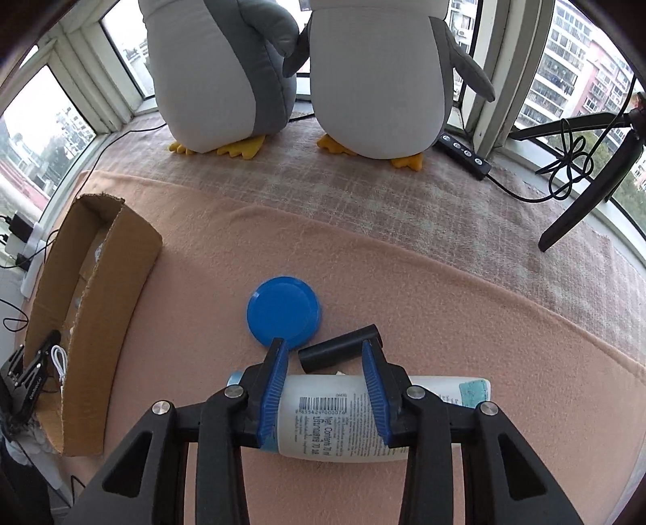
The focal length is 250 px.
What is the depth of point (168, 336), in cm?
17.6
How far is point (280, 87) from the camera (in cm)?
18.8
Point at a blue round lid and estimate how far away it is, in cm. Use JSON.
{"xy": [283, 309], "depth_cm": 16.2}
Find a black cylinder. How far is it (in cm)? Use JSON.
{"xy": [342, 349], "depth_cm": 14.8}
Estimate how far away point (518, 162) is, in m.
0.201
